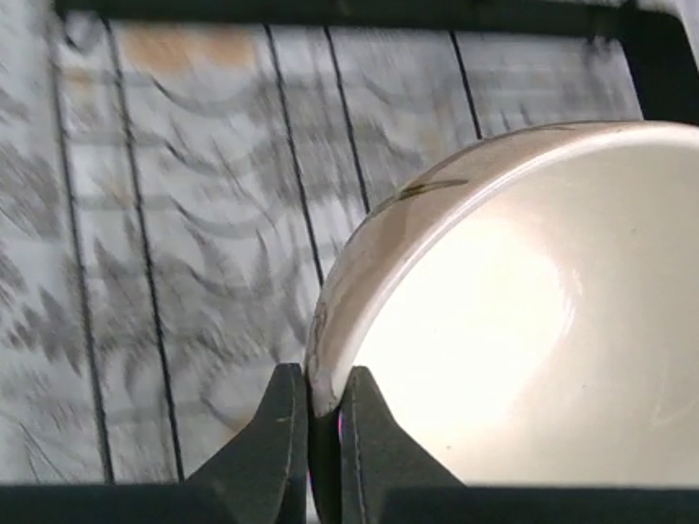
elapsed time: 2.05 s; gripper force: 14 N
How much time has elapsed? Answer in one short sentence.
The elapsed time is 2.05 s.
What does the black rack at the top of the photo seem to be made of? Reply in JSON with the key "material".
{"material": "metal"}
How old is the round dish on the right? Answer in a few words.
Can't tell from the photo.
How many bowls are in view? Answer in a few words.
Just one.
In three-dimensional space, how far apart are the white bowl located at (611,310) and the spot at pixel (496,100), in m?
0.337
